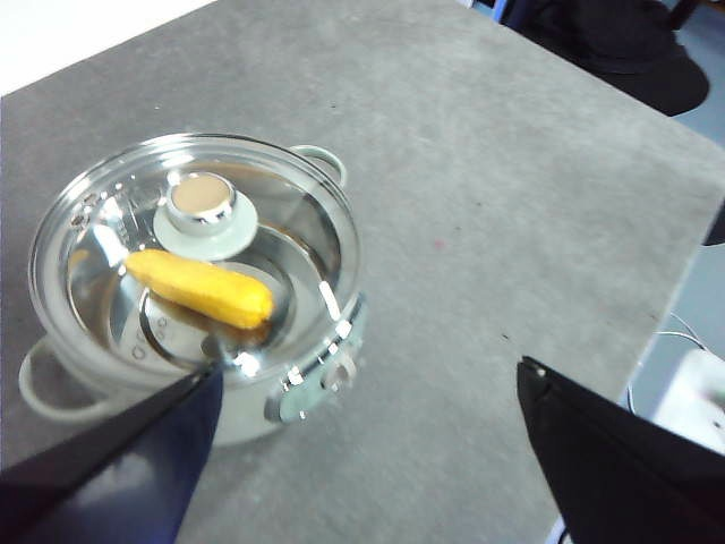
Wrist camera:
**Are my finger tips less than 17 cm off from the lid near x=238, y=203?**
No.

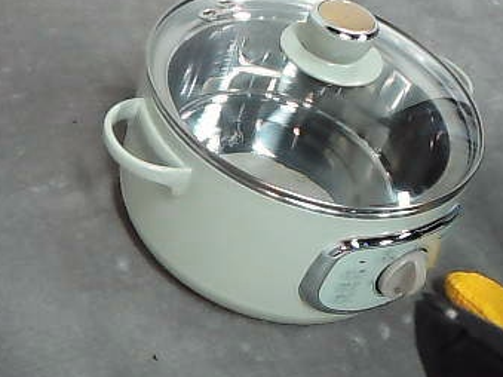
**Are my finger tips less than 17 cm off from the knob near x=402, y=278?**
No.

